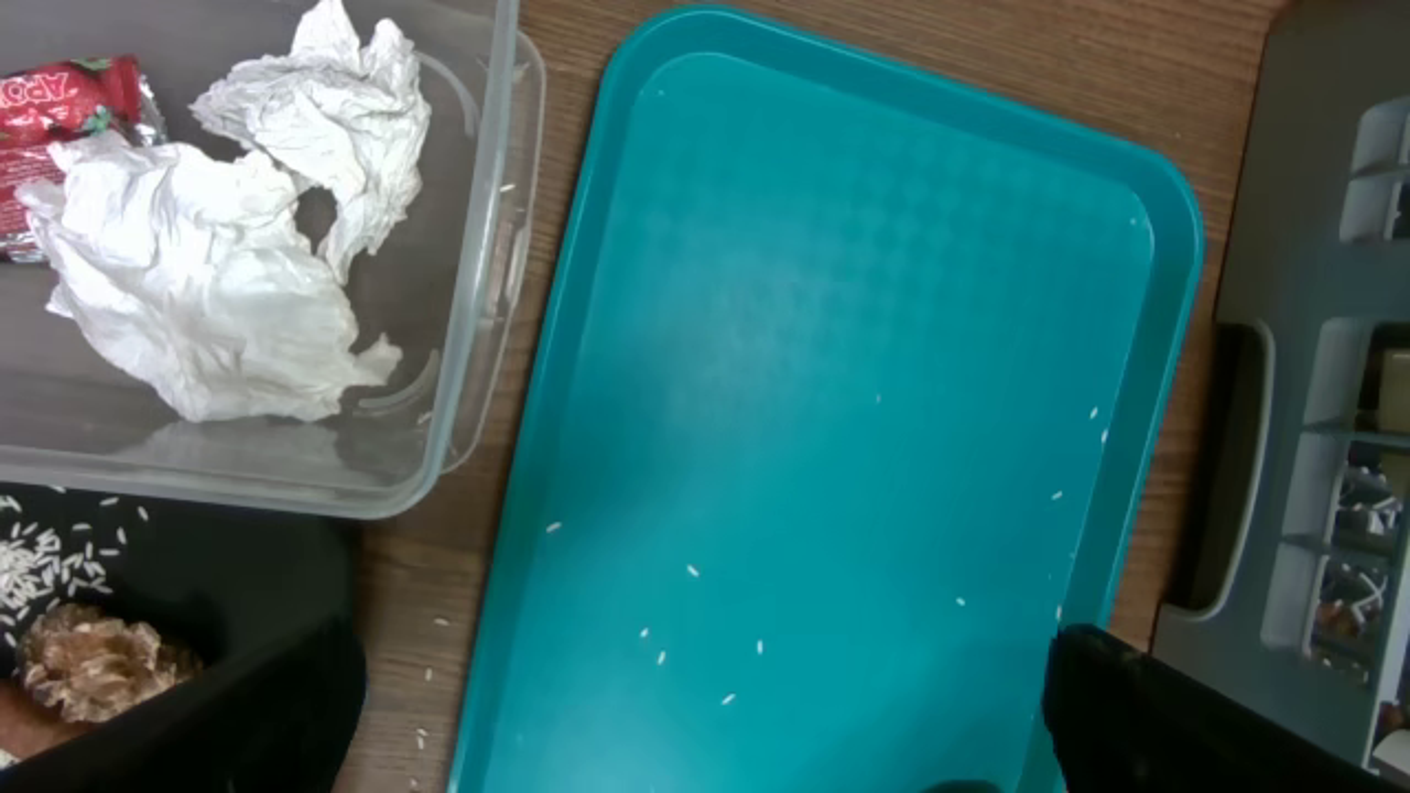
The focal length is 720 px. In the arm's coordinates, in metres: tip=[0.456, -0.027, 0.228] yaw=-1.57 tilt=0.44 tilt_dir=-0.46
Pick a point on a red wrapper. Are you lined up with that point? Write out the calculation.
Red wrapper: pixel (71, 100)
Where the gripper would land: (598, 439)
Error right in the picture ≈ -0.182 m
Error up in the picture ≈ 0.124 m
Picture right, in the arm's axes = (cos(yaw), sin(yaw)) = (cos(-1.57), sin(-1.57)) = (0.001, -1.000)
Picture up, in the arm's axes = (-sin(yaw), cos(yaw)) = (1.000, 0.001)
Move = error right × picture right + error up × picture up = -0.182 × (0.001, -1.000) + 0.124 × (1.000, 0.001) = (0.124, 0.182) m
Goal = tip + move = (0.456, -0.027) + (0.124, 0.182) = (0.580, 0.155) m
Distance to move = √(0.124² + 0.182²) = 0.220 m
Lined up (within 0.02 m)? 0.220 ≥ 0.02, so no
